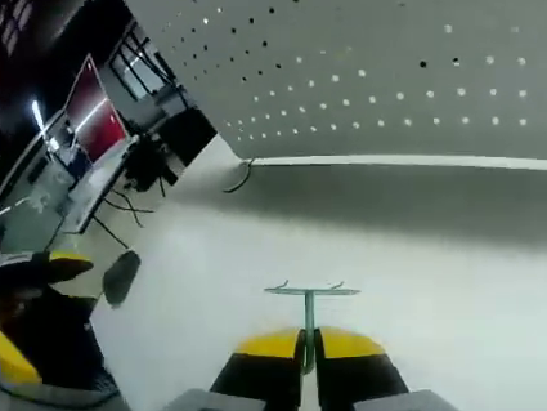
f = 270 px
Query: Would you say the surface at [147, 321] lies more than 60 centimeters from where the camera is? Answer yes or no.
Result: No.
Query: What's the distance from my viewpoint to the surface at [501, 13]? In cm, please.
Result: 8.8 centimeters.
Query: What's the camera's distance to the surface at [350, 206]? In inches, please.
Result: 9.8 inches.
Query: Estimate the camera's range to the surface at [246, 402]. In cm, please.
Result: 5.6 centimeters.
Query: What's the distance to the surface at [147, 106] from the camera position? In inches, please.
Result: 139.2 inches.
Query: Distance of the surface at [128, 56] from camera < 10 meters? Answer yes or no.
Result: Yes.
